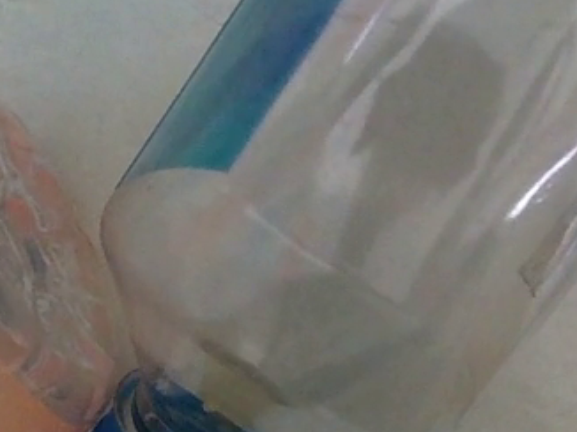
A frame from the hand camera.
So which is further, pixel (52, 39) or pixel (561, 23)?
Pixel (52, 39).
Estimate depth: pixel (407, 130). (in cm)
8.5 cm.
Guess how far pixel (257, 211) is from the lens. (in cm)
8.5 cm.
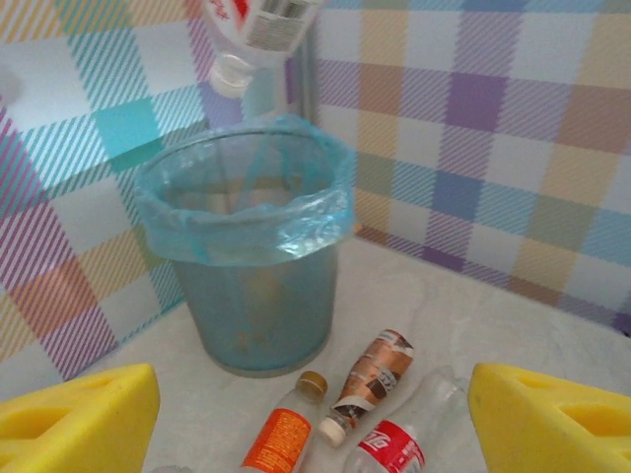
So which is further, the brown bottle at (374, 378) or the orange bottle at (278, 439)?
The brown bottle.
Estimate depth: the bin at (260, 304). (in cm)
47.0 cm.
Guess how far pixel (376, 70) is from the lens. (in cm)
71.1 cm.
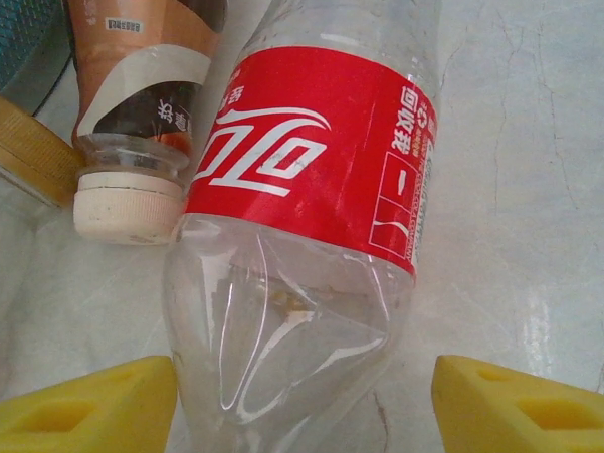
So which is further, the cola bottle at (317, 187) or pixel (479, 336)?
Pixel (479, 336).
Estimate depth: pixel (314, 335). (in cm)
8.5 cm.
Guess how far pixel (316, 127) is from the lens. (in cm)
8.6 cm.
